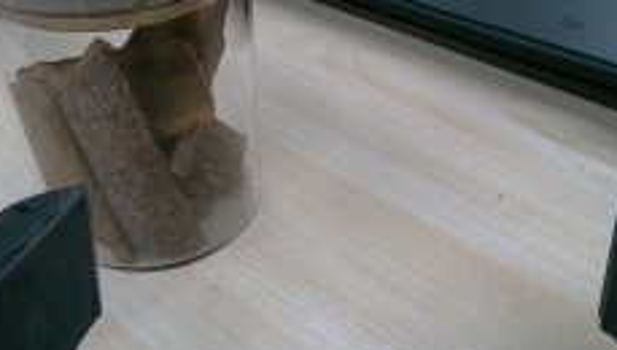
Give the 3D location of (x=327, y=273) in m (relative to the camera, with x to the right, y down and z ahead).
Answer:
(0.005, 0.027, 0.159)

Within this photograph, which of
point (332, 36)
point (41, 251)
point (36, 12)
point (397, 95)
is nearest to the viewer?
point (41, 251)

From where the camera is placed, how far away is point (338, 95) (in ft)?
0.734

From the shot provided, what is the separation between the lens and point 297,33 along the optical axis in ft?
0.853

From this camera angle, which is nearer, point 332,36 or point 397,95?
point 397,95

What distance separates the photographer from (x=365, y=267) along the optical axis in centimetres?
16.1

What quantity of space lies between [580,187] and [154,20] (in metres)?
0.141

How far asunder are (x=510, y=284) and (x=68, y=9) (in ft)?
0.412

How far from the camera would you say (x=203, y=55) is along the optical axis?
126mm

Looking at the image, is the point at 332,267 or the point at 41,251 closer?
the point at 41,251

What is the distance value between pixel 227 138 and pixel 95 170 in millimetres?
32

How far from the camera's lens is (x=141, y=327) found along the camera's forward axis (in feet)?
0.476

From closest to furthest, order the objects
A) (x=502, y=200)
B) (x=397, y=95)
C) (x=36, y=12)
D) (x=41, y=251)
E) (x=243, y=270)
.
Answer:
(x=41, y=251)
(x=36, y=12)
(x=243, y=270)
(x=502, y=200)
(x=397, y=95)

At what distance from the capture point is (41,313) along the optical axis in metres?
0.075

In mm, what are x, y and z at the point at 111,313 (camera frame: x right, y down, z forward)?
(-50, 35, 148)

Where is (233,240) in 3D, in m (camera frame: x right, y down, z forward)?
(-0.022, 0.019, 0.167)

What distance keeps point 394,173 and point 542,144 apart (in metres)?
0.055

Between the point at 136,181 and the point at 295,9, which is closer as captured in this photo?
the point at 136,181

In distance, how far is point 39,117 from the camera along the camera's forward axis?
130 millimetres

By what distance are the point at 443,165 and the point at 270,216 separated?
60 millimetres

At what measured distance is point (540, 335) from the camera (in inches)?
5.73

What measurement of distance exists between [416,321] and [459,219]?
4.0cm

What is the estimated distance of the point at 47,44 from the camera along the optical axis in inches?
4.52
